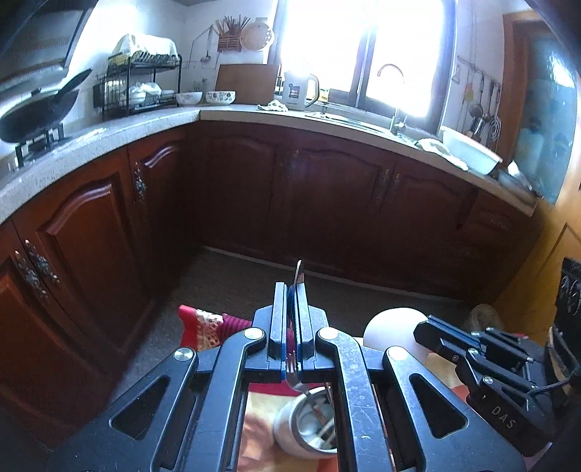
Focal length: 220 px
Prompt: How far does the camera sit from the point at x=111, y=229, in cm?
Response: 49.9 cm

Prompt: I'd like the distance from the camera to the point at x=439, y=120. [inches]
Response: 41.0 in

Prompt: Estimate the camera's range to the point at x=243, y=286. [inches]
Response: 42.1 in

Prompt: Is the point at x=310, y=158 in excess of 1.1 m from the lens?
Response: no

